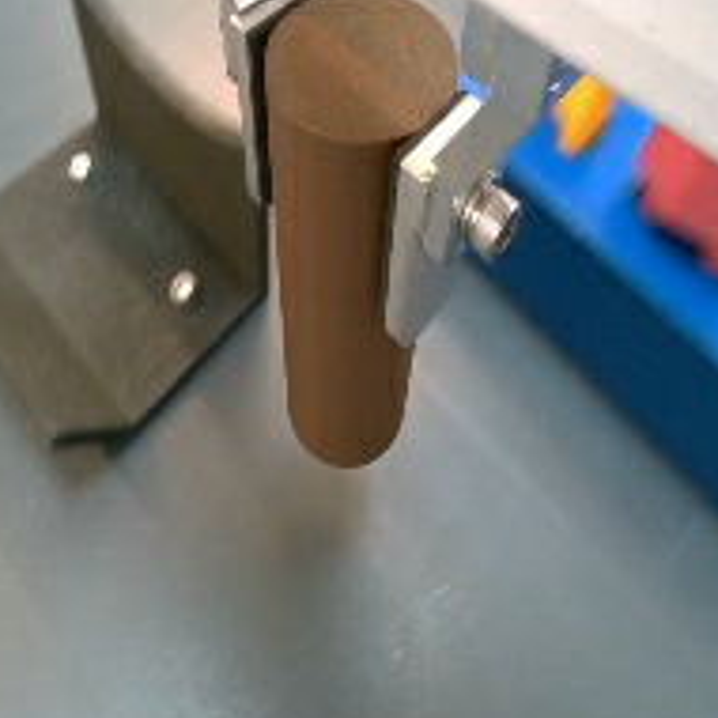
<question>How far does pixel column 190, row 304 lie from the point of view of this shot in m?</question>
<answer>0.253 m</answer>
<question>Distance of pixel column 659, row 538 from the lens in m?</question>
<answer>0.246 m</answer>
<question>I want to know how far pixel column 5, row 345 is from the camera. In m, please.</question>
<answer>0.205 m</answer>
<question>Which would the camera see as farther away: pixel column 334, row 425 or pixel column 436, row 194?</question>
<answer>pixel column 334, row 425</answer>
<question>how far is it pixel column 659, row 538 to pixel column 436, row 194
In m, please.</question>
<answer>0.193 m</answer>
<question>Determine whether pixel column 307, row 323 is located at a distance greater than 0.3 m from the camera. Reply YES or NO.</question>
<answer>NO</answer>
